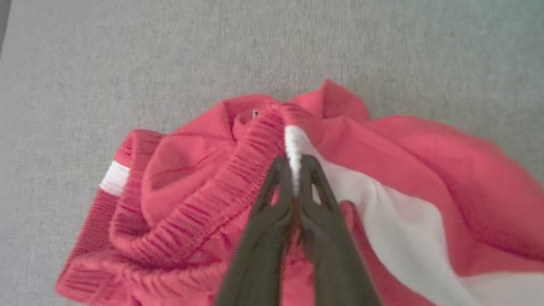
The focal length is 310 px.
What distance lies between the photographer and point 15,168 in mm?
254

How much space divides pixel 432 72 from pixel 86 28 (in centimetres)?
25.2

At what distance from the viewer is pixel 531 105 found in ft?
0.504

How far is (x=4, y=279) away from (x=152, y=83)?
190 mm

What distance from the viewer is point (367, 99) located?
0.561 ft

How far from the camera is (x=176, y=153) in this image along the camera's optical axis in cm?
14.2

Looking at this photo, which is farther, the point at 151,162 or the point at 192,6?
the point at 192,6

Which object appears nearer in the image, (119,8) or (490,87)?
(490,87)

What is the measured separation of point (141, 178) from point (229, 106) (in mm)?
51

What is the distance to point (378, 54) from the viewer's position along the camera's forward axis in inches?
6.84

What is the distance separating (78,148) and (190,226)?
0.156 meters

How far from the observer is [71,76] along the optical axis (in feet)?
0.796

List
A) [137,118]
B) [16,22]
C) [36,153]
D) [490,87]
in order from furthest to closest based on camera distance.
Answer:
[16,22] → [36,153] → [137,118] → [490,87]

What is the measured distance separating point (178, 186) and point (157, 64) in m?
0.120

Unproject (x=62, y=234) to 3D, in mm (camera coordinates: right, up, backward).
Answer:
(-145, -56, -224)

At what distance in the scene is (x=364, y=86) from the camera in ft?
0.567

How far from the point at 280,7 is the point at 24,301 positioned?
0.895 feet

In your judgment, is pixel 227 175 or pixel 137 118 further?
pixel 137 118

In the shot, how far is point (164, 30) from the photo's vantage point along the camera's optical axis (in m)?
0.217

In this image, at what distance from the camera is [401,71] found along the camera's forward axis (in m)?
0.169

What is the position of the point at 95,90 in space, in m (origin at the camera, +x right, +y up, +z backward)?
(-0.127, 0.046, -0.231)

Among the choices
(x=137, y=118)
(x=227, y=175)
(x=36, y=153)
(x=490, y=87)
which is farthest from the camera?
(x=36, y=153)

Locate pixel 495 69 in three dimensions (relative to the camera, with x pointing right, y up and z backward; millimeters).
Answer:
(123, 46, -159)
